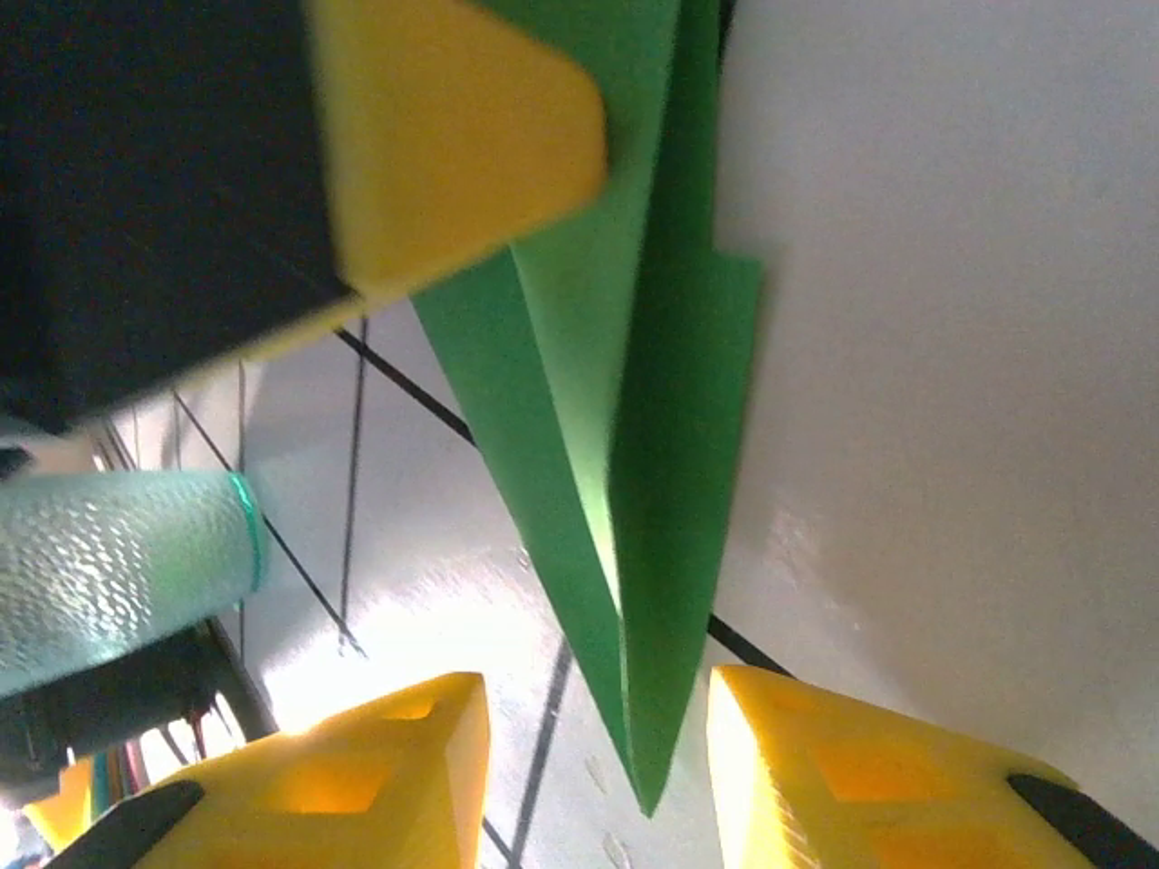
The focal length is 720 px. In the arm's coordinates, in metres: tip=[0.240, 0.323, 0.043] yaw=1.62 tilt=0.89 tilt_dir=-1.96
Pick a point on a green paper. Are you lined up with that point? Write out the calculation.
Green paper: pixel (593, 348)
Going straight down, the gripper lands at: (746, 636)
Error right in the image ≈ -0.018 m
Error up in the image ≈ 0.046 m
Image right, in the arm's axes = (cos(yaw), sin(yaw)) = (cos(1.62), sin(1.62)) = (-0.049, 0.999)
Image up, in the arm's axes = (-sin(yaw), cos(yaw)) = (-0.999, -0.049)
Move = error right × image right + error up × image up = -0.018 × (-0.049, 0.999) + 0.046 × (-0.999, -0.049) = (-0.045, -0.020) m
Goal = tip + move = (0.240, 0.323) + (-0.045, -0.020) = (0.195, 0.303) m
Distance to move = √((-0.045)² + (-0.020)²) = 0.049 m
Lined up (within 0.02 m)? 0.049 ≥ 0.02, so no
